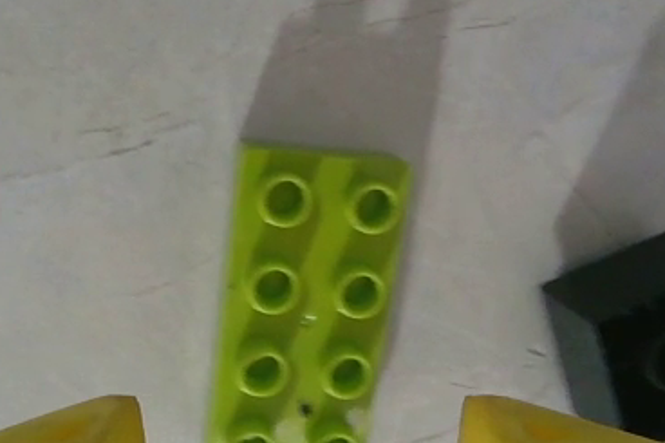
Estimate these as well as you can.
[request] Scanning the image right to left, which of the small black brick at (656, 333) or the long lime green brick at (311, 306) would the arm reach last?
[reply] the long lime green brick
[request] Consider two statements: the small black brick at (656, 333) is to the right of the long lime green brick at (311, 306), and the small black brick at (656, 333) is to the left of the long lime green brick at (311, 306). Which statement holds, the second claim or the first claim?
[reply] the first claim
